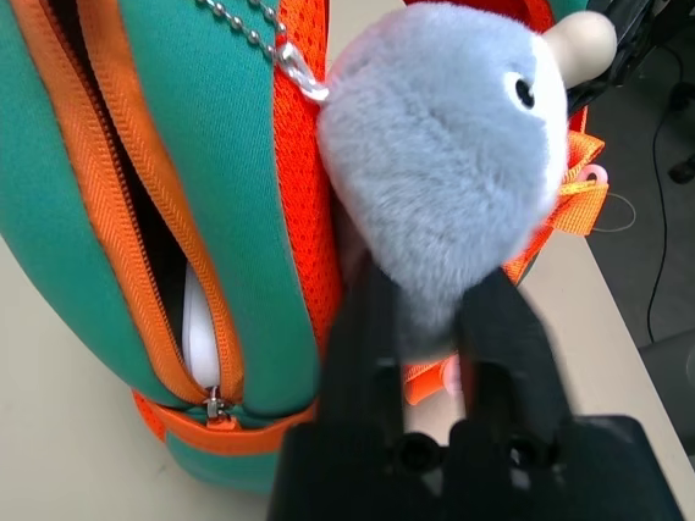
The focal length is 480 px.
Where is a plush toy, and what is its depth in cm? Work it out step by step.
Position in the image: (440, 143)
Opposite edges: (320, 112), (552, 206)
Size in pixels = sqrt((552 - 320)^2 + (206 - 112)^2) = 250 px
Actual size ≈ 5.5 cm
Distance from the camera = focal length * actual size / size in pixels = 480 * 5.5 / 250 = 10.6 cm
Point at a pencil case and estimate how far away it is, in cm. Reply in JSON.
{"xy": [198, 332], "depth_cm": 13.4}
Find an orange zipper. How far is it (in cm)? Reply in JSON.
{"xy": [145, 240], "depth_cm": 11.9}
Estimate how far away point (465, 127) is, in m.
0.10
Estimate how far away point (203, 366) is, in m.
0.14
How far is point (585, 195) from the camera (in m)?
0.17
